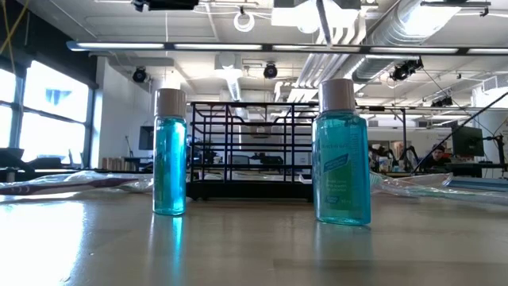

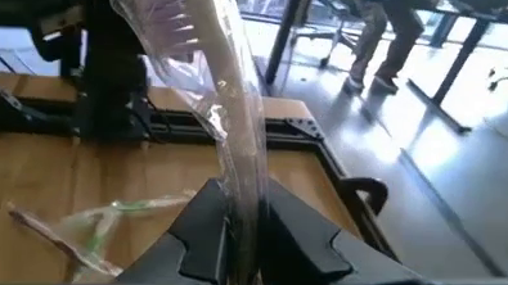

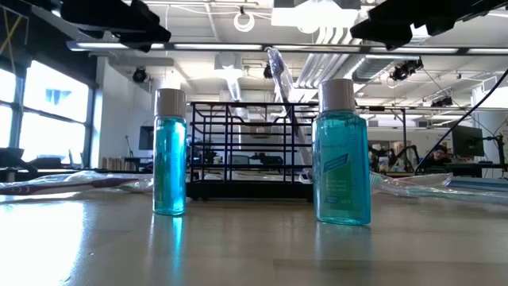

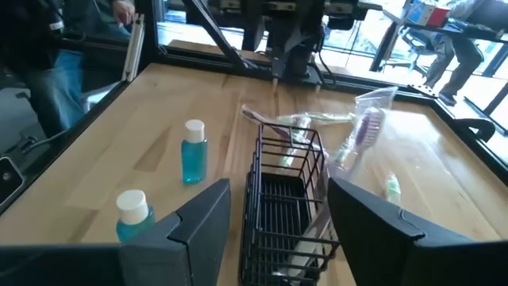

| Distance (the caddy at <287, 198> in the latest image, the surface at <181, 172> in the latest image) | 0.15 m |
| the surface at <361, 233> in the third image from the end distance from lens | 0.64 m |
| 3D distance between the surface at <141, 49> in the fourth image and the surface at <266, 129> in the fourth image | 0.34 m |
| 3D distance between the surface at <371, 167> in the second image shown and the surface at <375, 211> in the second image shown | 1.83 m |
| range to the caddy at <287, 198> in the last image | 0.33 m |
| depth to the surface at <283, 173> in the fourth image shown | 0.39 m |
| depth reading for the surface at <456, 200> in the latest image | 0.40 m |
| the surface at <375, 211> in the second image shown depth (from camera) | 0.68 m |
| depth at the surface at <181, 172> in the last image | 0.36 m |
